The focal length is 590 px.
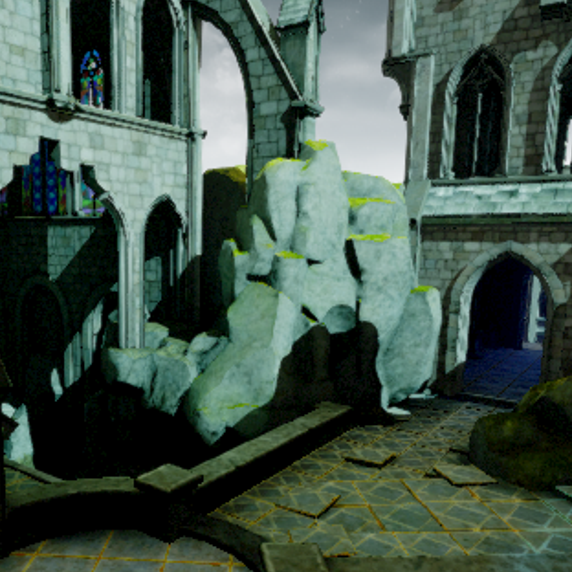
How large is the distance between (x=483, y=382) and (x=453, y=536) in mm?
13050

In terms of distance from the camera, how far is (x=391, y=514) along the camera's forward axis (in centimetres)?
1177

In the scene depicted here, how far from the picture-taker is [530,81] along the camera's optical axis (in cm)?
2048

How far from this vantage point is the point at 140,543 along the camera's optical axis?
33.2 feet

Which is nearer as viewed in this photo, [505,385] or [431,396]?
[431,396]

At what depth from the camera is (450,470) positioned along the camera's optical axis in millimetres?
13982

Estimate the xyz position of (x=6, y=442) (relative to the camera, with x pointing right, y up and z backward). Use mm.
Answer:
(-12864, -7229, -25082)

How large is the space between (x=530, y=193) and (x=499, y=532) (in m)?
12.3

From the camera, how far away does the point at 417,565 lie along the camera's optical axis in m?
8.70

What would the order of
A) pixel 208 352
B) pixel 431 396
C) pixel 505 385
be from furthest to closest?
pixel 505 385, pixel 431 396, pixel 208 352

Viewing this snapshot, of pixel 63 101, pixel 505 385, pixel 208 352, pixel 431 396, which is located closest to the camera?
pixel 63 101

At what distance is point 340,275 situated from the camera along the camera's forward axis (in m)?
18.2

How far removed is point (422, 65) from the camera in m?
21.8

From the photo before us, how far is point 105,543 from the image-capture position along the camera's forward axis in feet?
32.9

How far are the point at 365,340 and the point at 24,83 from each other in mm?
12131

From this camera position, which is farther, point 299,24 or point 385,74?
point 385,74

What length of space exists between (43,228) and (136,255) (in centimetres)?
884

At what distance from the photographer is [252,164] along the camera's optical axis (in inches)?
767

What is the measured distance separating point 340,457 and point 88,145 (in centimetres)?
1134

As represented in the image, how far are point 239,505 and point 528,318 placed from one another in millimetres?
34458

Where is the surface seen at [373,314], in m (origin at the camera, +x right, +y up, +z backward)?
(2.53, -0.95, -18.29)

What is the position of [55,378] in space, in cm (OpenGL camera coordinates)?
(-1064, -431, -2562)

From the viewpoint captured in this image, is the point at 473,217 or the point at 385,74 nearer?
the point at 473,217
